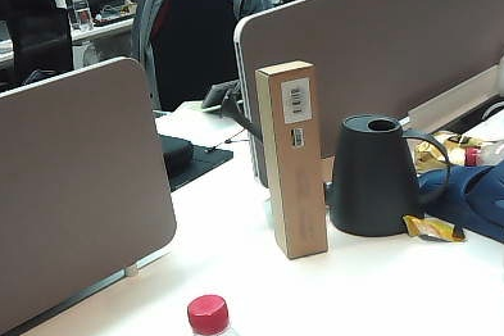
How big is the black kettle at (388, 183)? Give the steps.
Physical size ≈ 17.7 cm
Edge pixels: (380, 234), (399, 123)
Apparent size = √((399 − 380)² + (234 − 123)²) = 113 px
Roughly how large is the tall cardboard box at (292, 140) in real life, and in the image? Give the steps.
Physical size ≈ 29.6 cm
Edge pixels: (284, 64), (305, 254)
Apparent size = √((305 − 284)² + (254 − 64)²) = 191 px
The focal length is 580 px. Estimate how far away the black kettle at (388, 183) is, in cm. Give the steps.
Distance from the camera = focal length × physical size / apparent size = 580 × 17.7 / 113 = 90.8 cm
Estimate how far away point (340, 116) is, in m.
1.163
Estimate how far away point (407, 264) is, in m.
0.846
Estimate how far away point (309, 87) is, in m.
0.816
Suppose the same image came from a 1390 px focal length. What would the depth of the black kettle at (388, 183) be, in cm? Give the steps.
Distance from the camera = focal length × physical size / apparent size = 1390 × 17.7 / 113 = 217.7 cm
